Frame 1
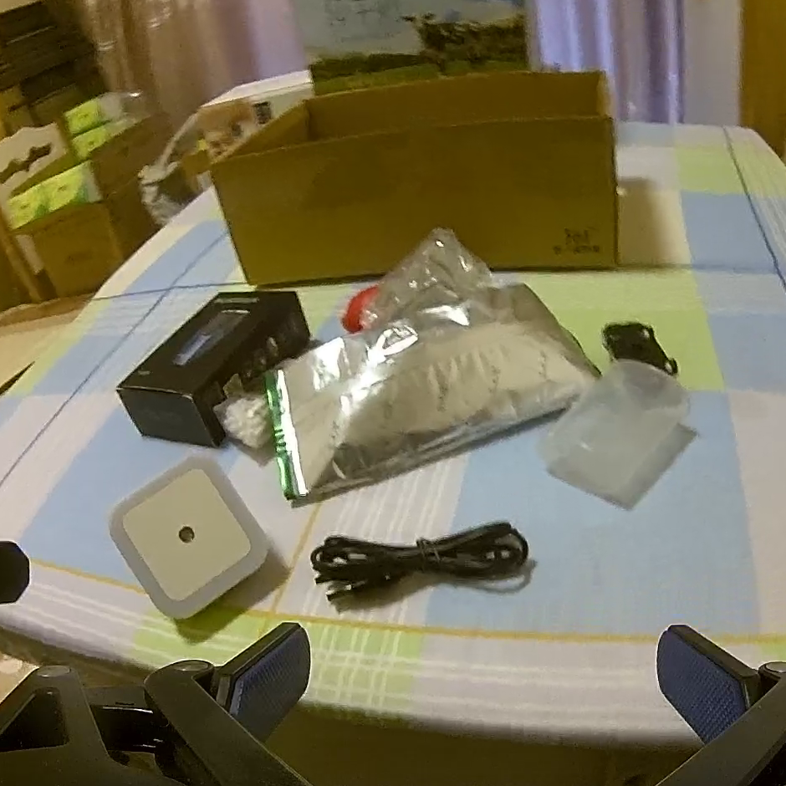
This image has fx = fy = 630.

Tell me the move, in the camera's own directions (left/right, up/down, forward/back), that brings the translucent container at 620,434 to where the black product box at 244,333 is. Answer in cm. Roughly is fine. 24 left, 7 up and 4 forward
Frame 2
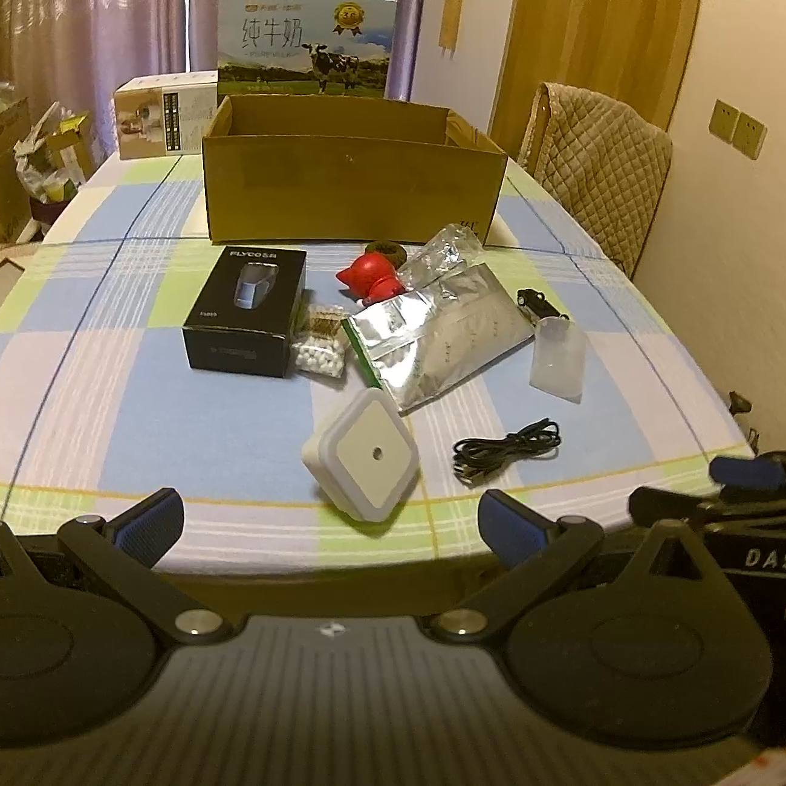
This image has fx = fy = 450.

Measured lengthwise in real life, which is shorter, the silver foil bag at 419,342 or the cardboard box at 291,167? silver foil bag
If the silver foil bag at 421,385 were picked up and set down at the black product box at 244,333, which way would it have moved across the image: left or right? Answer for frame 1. left
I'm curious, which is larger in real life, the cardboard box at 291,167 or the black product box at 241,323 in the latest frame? cardboard box
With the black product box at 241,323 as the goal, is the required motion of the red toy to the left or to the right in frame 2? left
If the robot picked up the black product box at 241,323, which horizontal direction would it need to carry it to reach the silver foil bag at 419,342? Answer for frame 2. right
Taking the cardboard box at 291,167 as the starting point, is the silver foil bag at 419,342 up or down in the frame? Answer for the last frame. down
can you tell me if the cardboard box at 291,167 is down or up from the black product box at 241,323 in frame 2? up
